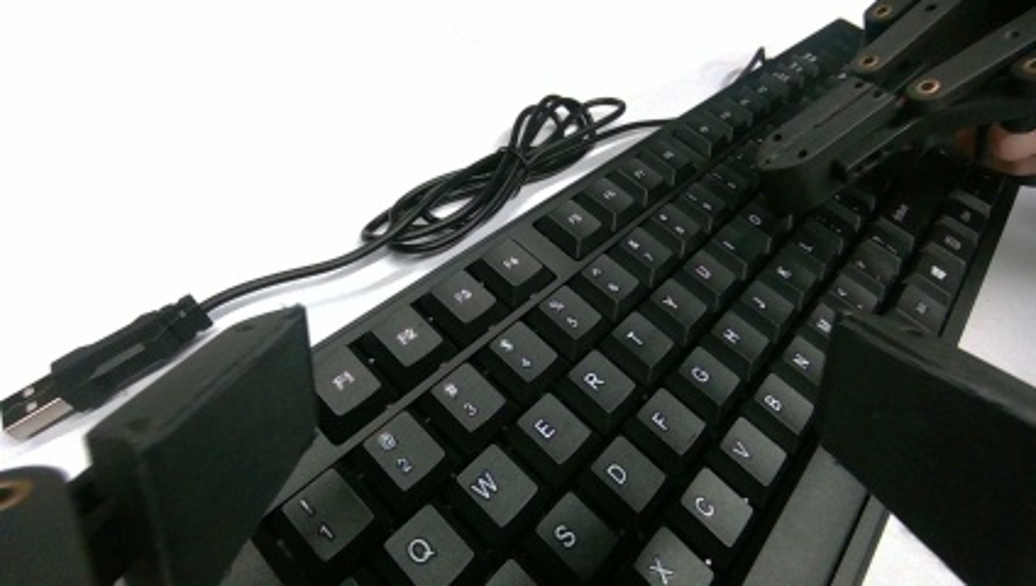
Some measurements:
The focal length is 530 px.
Input: The keys at (587,404) from the coil at (514,172), distance? [cm] A rough figure will do. Just the number.
Output: 10
Input: Say which is nearer to the lens: the coil at (514,172) or the keys at (587,404).
Output: keys
